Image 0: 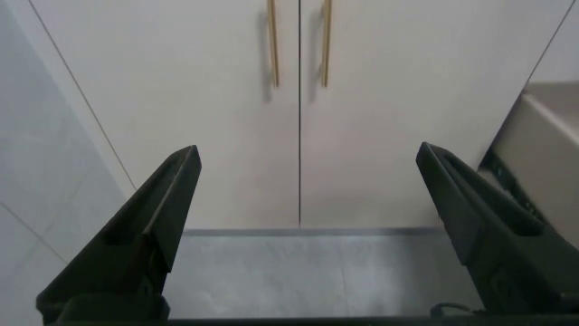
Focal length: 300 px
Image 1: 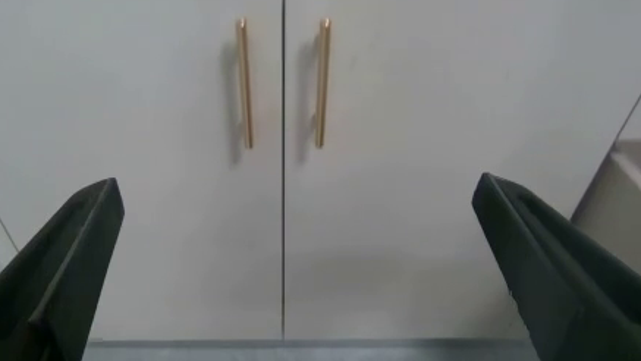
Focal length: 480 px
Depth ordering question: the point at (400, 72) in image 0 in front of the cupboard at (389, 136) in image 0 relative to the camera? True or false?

true

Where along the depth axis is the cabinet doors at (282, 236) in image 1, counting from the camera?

about 0.670 m

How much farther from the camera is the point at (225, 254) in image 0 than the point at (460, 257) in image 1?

0.134 m

